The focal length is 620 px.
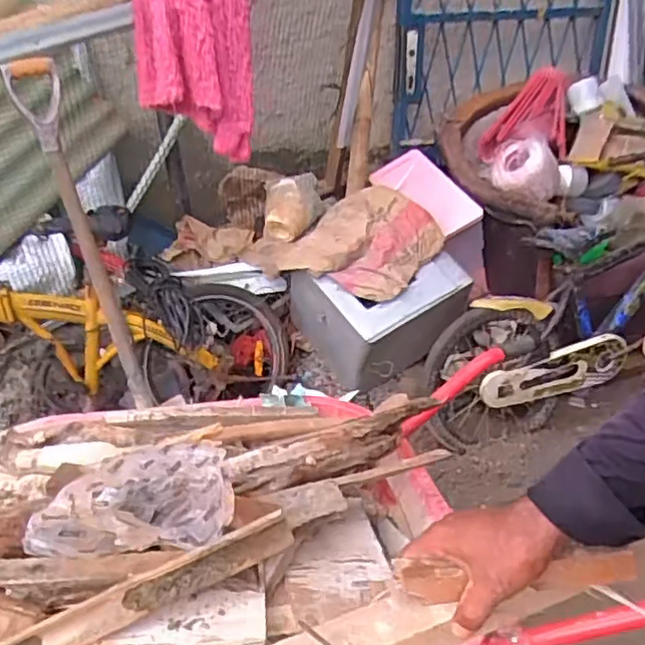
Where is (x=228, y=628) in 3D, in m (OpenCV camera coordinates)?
(-0.108, 0.353, 0.682)

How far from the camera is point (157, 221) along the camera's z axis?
191.3 cm

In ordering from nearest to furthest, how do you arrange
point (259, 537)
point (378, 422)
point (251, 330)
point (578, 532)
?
point (578, 532), point (259, 537), point (378, 422), point (251, 330)

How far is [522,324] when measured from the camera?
1662mm

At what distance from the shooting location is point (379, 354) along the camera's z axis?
5.436 ft

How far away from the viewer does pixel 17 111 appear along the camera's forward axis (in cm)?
127.3

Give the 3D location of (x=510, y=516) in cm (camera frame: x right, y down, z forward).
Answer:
(14.1, 14.7, 47.1)

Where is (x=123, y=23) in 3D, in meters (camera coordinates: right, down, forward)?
(-0.395, -0.588, 1.254)

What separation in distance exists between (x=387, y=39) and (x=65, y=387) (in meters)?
1.503

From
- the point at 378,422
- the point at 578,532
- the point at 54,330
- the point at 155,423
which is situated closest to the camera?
the point at 578,532

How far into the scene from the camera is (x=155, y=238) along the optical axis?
6.454ft

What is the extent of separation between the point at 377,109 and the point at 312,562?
1.815m

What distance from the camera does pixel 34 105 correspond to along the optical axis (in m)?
1.283

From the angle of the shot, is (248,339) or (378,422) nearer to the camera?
(378,422)

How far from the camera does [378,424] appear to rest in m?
1.000

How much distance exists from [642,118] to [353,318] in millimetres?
1178

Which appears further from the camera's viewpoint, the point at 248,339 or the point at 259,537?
the point at 248,339

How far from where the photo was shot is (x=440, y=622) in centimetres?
47.3

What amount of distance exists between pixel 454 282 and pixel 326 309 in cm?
34.1

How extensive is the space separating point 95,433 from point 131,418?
0.227 feet

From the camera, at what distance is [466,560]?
0.480 metres

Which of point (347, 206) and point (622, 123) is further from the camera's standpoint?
point (622, 123)

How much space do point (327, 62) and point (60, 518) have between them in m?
1.904
